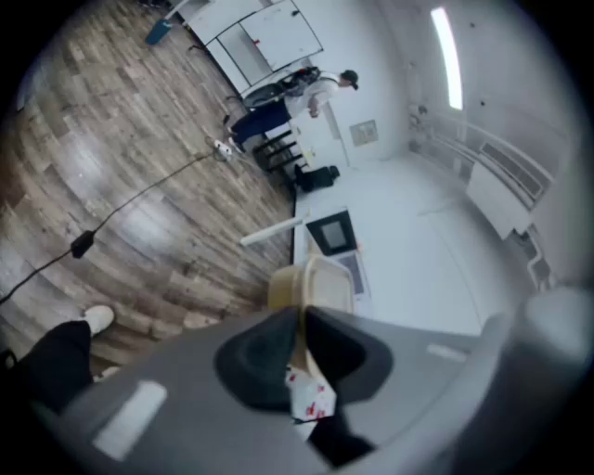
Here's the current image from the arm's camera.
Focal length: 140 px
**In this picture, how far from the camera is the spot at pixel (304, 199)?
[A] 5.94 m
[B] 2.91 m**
[B]

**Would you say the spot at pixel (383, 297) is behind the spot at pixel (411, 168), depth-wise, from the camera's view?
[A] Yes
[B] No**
[B]

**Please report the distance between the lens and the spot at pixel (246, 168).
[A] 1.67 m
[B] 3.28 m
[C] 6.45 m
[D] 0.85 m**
[A]

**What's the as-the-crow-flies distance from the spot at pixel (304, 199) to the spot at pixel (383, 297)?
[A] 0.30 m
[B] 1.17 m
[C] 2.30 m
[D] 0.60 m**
[C]

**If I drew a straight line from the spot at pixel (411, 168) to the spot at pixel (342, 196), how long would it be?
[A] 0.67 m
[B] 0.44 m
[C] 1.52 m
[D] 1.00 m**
[C]

